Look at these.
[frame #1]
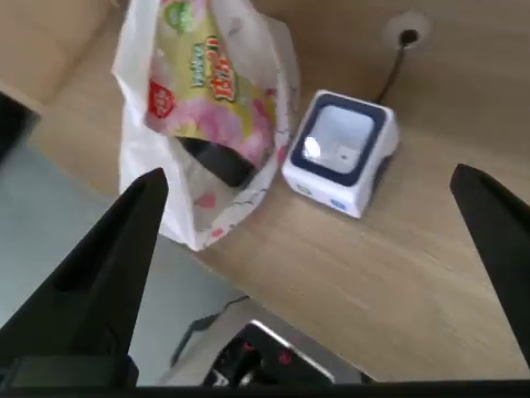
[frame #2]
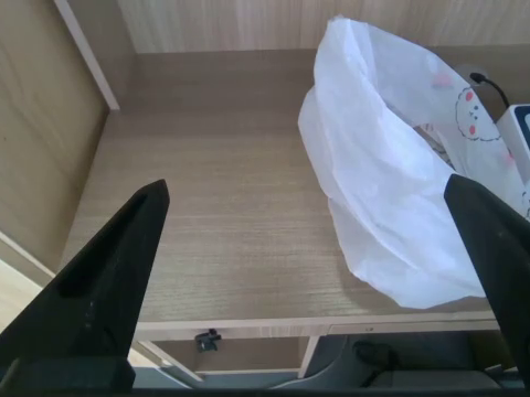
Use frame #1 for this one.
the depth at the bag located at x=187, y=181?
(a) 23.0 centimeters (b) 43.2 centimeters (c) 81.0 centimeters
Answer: (b)
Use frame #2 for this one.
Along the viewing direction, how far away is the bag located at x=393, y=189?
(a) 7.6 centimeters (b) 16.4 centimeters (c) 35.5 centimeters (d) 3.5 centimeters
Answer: (c)
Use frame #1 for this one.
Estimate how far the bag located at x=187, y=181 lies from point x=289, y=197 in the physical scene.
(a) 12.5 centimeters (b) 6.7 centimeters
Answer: (a)
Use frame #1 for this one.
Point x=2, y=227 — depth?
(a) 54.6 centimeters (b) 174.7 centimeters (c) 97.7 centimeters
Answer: (b)
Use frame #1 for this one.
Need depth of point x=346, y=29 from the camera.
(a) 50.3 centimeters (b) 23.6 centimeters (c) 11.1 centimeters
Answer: (a)
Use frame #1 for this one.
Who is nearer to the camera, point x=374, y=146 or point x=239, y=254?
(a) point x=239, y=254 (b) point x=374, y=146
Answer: (b)
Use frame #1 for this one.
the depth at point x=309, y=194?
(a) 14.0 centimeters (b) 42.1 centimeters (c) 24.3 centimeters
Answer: (b)
